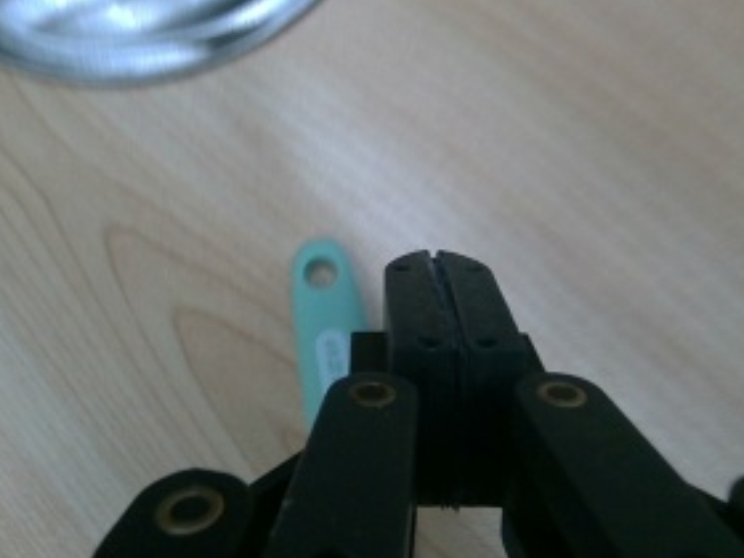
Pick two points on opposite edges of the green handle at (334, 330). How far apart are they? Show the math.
True size ≈ 1.6 cm
Opposite edges: (297, 334), (365, 328)
Size in pixels = √((365 − 297)² + (334 − 328)²) = 68 px
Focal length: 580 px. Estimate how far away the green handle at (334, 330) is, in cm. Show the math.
Distance from the camera = focal length × true size / size in pixels = 580 × 1.6 / 68 = 13.6 cm
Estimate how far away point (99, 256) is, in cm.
14.2
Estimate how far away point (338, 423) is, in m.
0.065
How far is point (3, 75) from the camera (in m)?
0.154
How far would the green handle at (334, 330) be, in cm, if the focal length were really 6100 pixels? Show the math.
Distance from the camera = focal length × true size / size in pixels = 6100 × 1.6 / 68 = 143.5 cm
